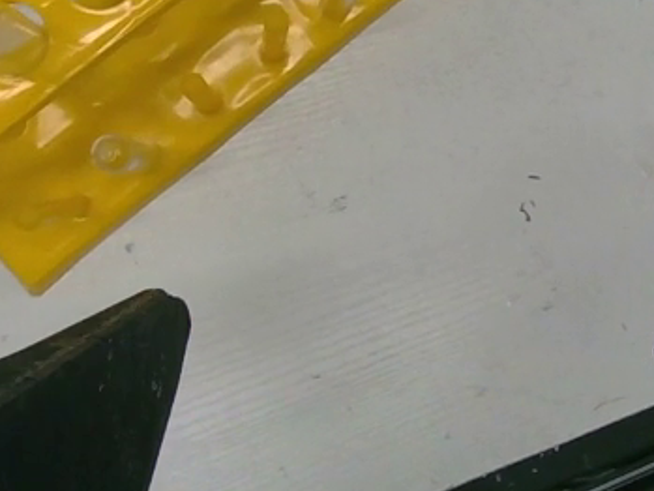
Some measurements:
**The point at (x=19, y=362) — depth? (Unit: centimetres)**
Roughly 11.1 cm.

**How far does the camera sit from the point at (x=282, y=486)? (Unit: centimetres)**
Roughly 36.0 cm.

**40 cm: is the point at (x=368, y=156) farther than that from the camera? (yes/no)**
No.

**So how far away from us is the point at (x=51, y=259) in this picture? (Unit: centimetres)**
Roughly 33.1 cm.

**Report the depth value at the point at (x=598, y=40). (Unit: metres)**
Roughly 0.347 m.

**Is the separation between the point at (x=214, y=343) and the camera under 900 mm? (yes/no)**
Yes.

